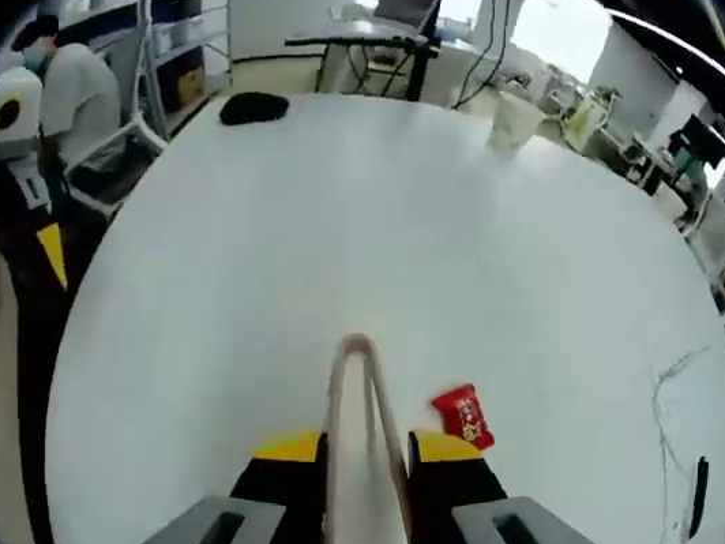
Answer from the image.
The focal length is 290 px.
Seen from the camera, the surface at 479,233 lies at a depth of 247mm.
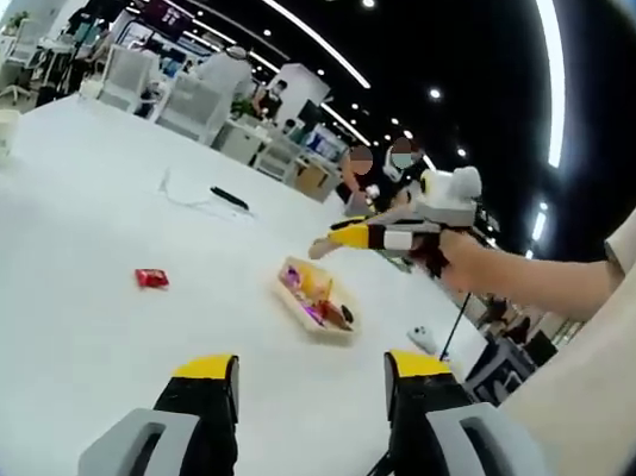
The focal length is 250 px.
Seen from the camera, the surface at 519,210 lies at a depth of 3805mm.
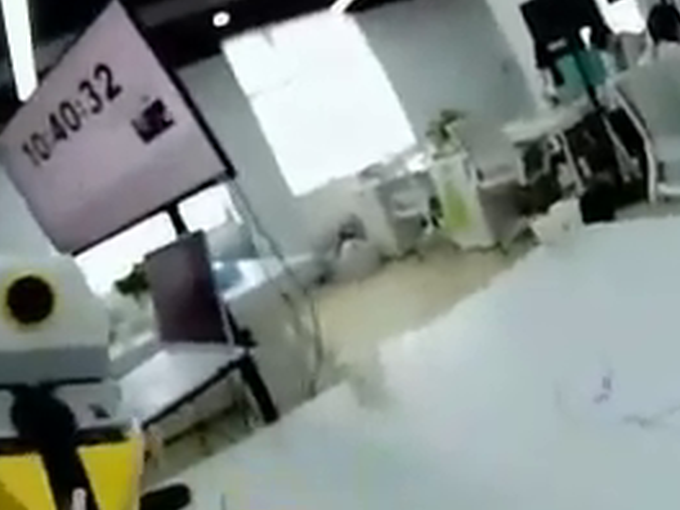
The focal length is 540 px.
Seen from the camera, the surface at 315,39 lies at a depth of 5559mm.
